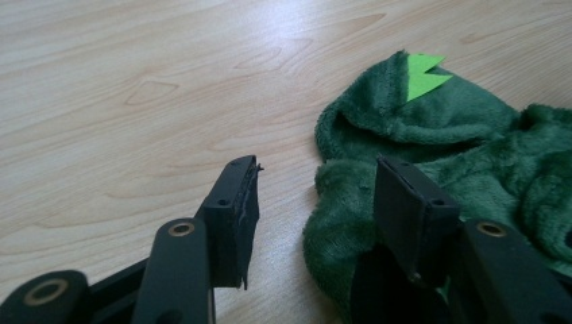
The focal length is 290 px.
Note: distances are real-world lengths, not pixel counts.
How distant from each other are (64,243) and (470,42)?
11.44 inches

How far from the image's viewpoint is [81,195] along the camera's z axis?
14.0 centimetres

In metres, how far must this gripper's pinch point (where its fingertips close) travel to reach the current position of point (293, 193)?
0.04

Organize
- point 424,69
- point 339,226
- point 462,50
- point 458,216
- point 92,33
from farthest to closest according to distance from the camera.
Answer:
point 462,50 > point 92,33 > point 424,69 > point 339,226 > point 458,216

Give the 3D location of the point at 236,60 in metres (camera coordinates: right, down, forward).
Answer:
(-0.033, -0.067, 0.193)

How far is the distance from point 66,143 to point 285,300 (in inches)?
5.37

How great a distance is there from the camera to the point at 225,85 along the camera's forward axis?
0.18 metres

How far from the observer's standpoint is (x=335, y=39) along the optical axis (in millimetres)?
212

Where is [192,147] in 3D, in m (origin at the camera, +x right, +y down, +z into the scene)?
(-0.051, -0.008, 0.158)

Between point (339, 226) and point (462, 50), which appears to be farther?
point (462, 50)

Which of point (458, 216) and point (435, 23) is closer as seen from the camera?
point (458, 216)

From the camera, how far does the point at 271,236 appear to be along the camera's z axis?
0.456 feet

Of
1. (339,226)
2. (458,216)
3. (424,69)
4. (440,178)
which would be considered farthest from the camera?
(424,69)

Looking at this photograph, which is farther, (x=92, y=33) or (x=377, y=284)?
(x=92, y=33)

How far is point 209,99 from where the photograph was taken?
175mm

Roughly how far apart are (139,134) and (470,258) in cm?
15.8

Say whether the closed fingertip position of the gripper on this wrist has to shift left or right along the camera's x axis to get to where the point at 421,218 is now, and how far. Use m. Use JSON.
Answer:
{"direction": "right", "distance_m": 0.023}

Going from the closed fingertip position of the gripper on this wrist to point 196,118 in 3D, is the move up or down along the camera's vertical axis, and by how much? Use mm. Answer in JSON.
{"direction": "up", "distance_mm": 33}

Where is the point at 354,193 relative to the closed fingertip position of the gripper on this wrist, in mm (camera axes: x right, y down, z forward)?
(20, 6, 16)

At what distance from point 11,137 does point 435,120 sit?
0.22m

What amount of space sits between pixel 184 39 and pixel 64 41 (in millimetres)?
75

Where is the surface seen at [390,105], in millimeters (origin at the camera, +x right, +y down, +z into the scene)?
(57, -31, 159)

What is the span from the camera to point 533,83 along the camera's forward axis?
21.0 cm

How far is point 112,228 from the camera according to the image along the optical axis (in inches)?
5.26

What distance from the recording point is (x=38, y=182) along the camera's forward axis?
14.1cm

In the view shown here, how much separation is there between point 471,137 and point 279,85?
11.2 centimetres

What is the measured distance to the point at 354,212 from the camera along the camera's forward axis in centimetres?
12.3
